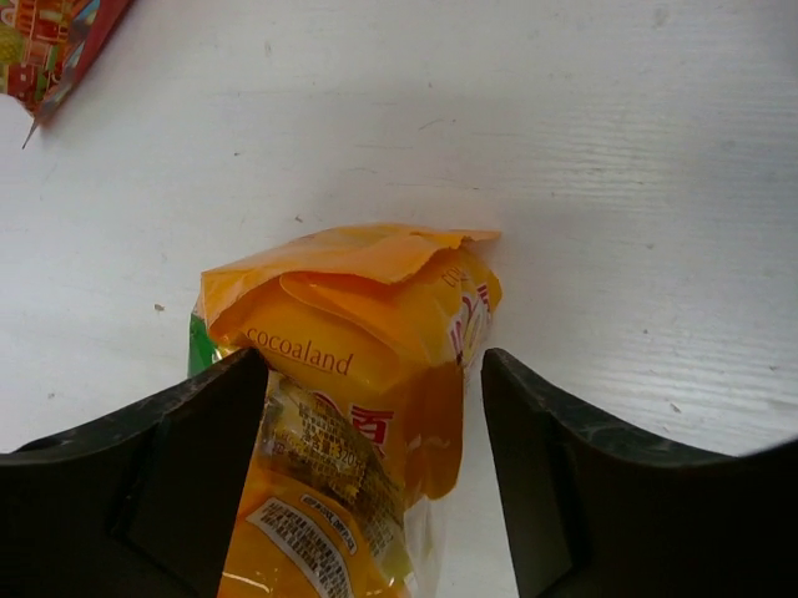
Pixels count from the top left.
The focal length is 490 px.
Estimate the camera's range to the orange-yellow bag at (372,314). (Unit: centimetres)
approx. 13.1 centimetres
